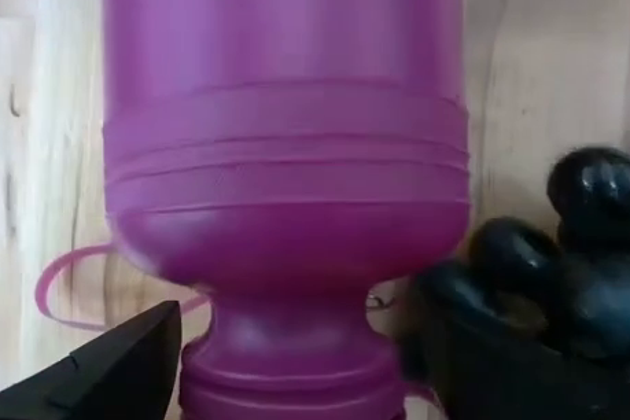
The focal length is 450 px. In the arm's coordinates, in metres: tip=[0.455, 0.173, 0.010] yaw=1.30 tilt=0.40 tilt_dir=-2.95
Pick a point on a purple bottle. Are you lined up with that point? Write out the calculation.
Purple bottle: pixel (287, 158)
Spot straight below the gripper: (303, 316)
Gap right in the picture ≈ 0.000 m
Gap up in the picture ≈ 0.032 m
Picture right, in the arm's axes = (cos(yaw), sin(yaw)) = (cos(1.30), sin(1.30)) = (0.267, 0.964)
Picture up, in the arm's axes = (-sin(yaw), cos(yaw)) = (-0.964, 0.267)
Move = gap right × picture right + gap up × picture up = 0.000 × (0.267, 0.964) + 0.032 × (-0.964, 0.267) = (-0.031, 0.009) m
New position = tip + move = (0.455, 0.173) + (-0.031, 0.009) = (0.424, 0.182) m
Length of the move = √((-0.031)² + 0.009²) = 0.032 m
Lined up (within 0.02 m)? 0.032 ≥ 0.02, so no
